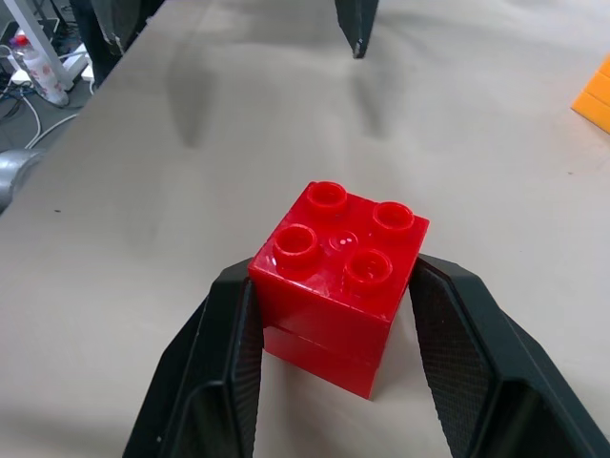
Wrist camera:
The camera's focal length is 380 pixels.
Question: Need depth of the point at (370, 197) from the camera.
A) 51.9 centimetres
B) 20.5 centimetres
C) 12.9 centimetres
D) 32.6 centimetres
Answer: C)

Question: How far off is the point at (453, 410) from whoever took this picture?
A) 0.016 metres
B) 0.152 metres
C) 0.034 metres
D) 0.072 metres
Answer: D)

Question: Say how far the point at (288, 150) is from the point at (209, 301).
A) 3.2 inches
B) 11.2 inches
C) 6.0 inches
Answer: A)

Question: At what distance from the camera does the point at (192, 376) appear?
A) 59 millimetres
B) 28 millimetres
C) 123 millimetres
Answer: A)

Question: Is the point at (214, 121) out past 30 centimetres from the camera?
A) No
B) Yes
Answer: A)

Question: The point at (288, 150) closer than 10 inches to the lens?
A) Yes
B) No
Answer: A)

